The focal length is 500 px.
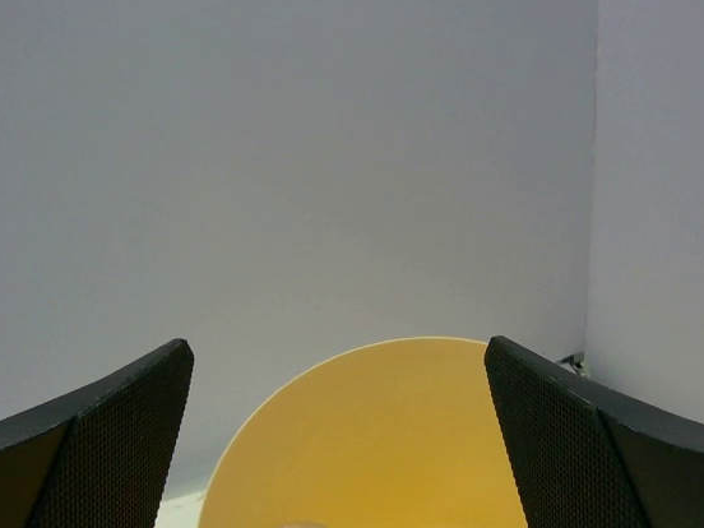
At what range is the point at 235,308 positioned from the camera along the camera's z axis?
50.0 cm

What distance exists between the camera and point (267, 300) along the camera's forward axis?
1.650 feet

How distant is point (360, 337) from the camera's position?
1.804 ft

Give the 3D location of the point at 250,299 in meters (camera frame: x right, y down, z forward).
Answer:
(-0.101, 0.035, 0.498)

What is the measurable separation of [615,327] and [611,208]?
0.455 ft

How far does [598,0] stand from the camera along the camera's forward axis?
427 mm

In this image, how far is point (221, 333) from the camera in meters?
0.511

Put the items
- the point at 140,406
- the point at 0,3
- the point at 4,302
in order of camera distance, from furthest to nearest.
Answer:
1. the point at 4,302
2. the point at 0,3
3. the point at 140,406

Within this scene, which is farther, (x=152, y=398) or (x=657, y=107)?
(x=657, y=107)

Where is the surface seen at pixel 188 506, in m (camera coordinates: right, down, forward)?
(-0.189, 0.280, 0.562)

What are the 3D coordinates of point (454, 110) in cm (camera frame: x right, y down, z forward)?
(9.1, -13.6, 44.9)

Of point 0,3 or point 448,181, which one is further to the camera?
point 448,181

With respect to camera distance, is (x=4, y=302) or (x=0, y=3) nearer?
(x=0, y=3)

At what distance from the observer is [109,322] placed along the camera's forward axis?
1.575 ft

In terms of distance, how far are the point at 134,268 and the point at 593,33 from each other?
0.459 meters

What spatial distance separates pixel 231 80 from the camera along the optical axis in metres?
0.402

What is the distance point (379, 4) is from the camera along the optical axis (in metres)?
0.398

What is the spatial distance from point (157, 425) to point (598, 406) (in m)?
0.097

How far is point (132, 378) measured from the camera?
0.107m

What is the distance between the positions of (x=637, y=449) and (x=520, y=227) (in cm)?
47.0

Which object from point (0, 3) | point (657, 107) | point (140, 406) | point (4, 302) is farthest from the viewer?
point (4, 302)

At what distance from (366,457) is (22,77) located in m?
0.386

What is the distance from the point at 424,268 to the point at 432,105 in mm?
164
